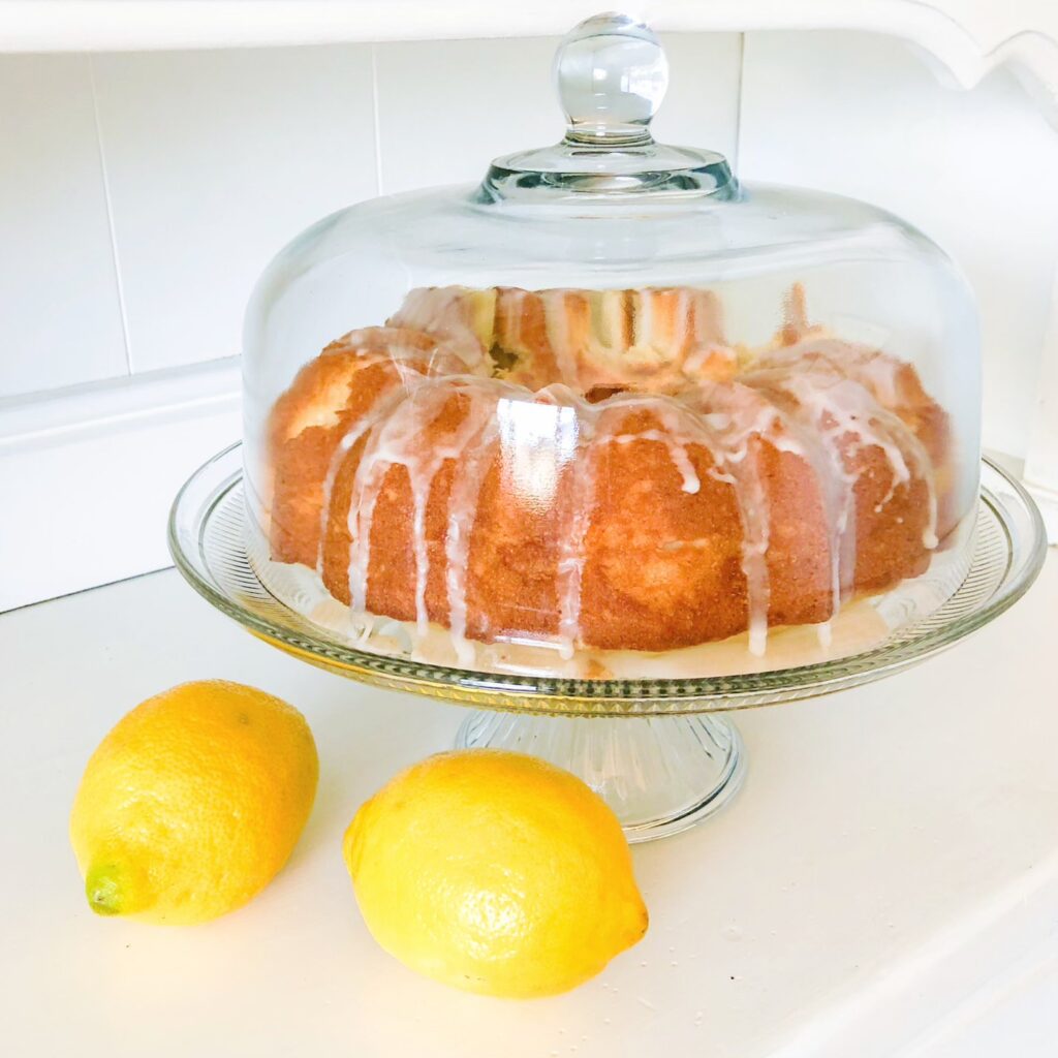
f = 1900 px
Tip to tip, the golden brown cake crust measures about twenty-four centimetres.
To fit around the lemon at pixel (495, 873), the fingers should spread eight centimetres.
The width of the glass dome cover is twenty-six centimetres.
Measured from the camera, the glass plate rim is sixty-three centimetres away.
